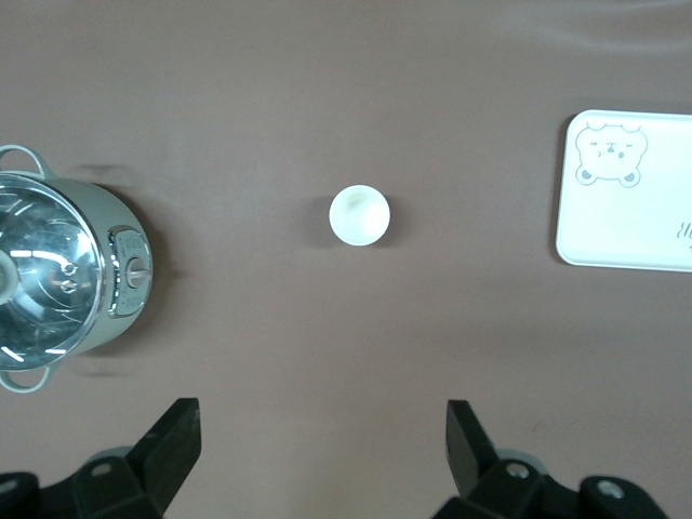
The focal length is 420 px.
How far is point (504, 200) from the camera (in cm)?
61.3
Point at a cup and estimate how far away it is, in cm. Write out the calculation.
Pixel: (359, 214)
Opposite edges: (329, 215), (389, 215)
Apparent size = 389 - 329 = 60 px
Physical size ≈ 7.9 cm
Distance = focal length * physical size / apparent size = 420 * 7.9 / 60 = 55.3 cm
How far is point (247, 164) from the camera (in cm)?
61.9
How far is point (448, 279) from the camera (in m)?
0.625
